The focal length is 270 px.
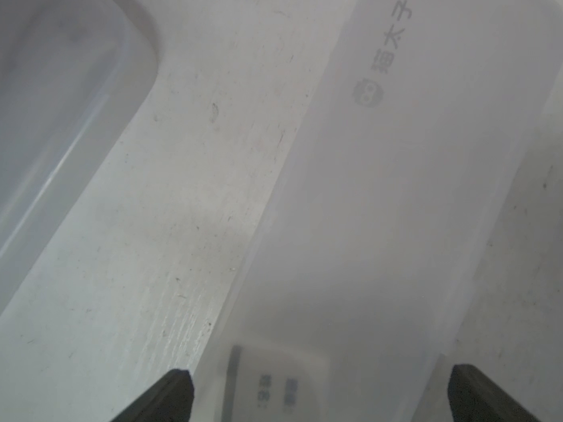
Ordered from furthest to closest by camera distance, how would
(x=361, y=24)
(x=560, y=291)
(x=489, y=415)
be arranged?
(x=361, y=24), (x=560, y=291), (x=489, y=415)

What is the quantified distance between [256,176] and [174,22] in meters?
0.08

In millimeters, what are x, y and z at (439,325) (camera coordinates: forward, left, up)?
(101, -62, -41)

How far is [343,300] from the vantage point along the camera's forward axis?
4.23 inches

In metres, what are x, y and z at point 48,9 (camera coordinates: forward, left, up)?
(0.143, 0.116, 0.094)

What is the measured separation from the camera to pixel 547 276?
0.10 meters

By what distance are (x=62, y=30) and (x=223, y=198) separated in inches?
4.52

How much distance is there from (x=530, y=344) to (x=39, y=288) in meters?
0.21

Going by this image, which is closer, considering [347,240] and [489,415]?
[489,415]

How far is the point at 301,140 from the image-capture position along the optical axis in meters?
0.12

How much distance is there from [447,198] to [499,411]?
6.8 centimetres

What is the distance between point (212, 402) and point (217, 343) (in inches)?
0.87

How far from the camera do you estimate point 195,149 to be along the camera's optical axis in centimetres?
12.5

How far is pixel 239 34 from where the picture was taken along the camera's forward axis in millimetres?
128

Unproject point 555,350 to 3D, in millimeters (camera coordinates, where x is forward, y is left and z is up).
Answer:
(93, -101, -48)

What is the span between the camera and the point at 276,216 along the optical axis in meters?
0.12

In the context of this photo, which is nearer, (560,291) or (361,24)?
(560,291)

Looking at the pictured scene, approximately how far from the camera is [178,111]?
128 millimetres

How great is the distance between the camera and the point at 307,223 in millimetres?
114

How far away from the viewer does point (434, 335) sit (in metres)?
0.10

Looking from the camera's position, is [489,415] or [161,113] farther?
[161,113]

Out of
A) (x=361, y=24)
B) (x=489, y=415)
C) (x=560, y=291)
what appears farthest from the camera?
(x=361, y=24)
